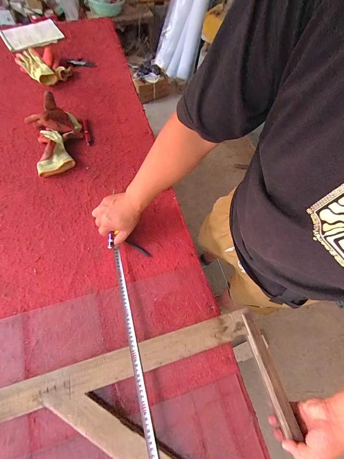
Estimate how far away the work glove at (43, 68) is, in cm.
95.8
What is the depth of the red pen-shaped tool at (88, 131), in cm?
79.4
